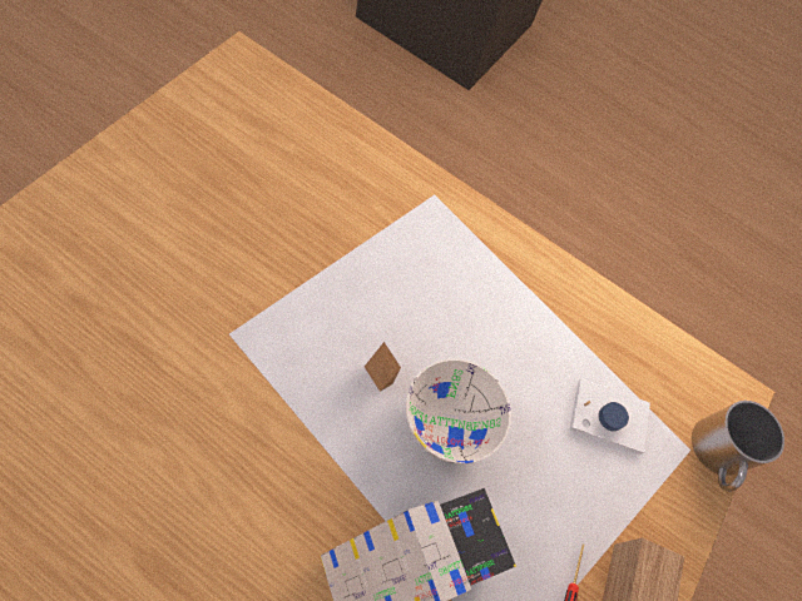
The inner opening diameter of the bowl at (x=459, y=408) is 132 millimetres.
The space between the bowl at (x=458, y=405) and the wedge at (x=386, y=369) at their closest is 22 millimetres.
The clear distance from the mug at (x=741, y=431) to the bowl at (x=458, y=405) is 294 millimetres.
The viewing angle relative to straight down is 28 degrees.
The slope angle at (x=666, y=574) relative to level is 0 degrees.
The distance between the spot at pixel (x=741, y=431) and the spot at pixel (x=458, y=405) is 426 millimetres.
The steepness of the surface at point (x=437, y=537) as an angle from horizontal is 24 degrees.
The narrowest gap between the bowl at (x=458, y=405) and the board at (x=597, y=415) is 117 millimetres.
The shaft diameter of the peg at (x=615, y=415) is 39 millimetres.
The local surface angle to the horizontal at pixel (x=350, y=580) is 66 degrees.
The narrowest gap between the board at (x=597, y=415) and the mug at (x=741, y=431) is 73 millimetres.
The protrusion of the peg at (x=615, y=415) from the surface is 15 millimetres.
